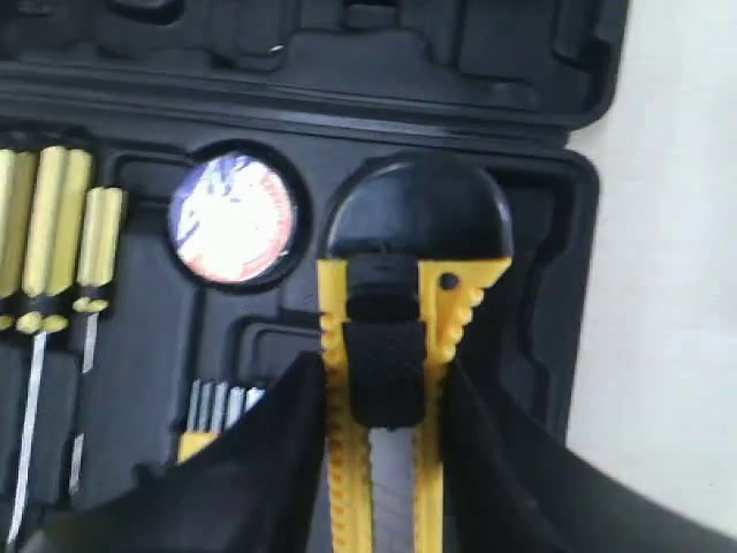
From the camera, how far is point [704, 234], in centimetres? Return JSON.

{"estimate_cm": 23.8}

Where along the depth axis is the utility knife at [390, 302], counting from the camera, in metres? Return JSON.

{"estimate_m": 0.105}

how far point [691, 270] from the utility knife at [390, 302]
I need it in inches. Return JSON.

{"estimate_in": 7.4}

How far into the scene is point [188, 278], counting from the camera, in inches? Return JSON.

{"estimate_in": 9.5}

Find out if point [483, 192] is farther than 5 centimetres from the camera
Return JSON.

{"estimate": true}

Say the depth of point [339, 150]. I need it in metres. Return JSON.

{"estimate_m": 0.229}

